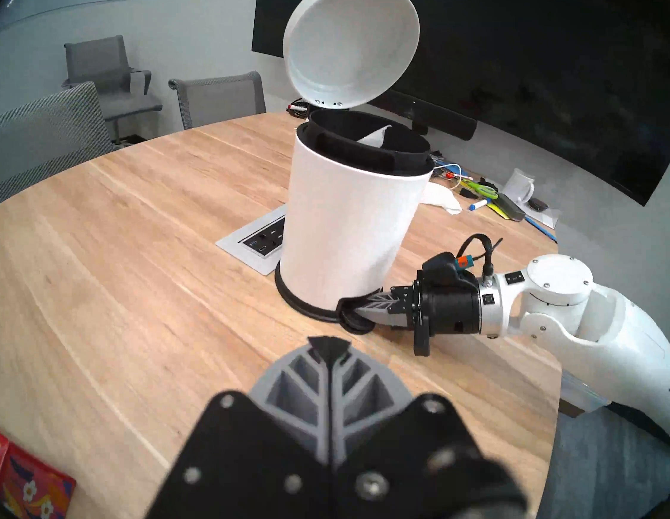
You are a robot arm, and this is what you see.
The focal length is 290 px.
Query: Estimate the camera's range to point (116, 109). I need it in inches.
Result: Point (116, 109) sits about 63.1 inches away.
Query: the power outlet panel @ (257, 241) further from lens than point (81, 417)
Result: Yes.
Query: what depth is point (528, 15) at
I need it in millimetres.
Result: Point (528, 15) sits about 679 millimetres away.
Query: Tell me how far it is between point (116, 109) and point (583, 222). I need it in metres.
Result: Roughly 2.560 metres in a straight line.
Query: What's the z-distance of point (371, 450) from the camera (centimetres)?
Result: About 6.0 centimetres.
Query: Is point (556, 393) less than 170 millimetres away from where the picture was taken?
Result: No.
